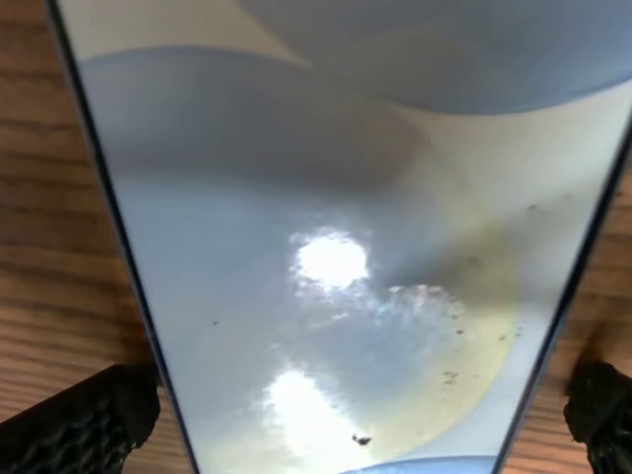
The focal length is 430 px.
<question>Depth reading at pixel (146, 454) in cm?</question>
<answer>12.2 centimetres</answer>
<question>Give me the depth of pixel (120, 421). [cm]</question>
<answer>8.6 centimetres</answer>
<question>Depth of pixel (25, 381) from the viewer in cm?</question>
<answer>10.7 centimetres</answer>
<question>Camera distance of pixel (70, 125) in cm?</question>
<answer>6.9 centimetres</answer>
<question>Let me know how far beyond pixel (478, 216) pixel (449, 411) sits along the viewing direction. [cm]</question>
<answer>2.8 centimetres</answer>
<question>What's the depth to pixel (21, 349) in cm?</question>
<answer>10.0 centimetres</answer>
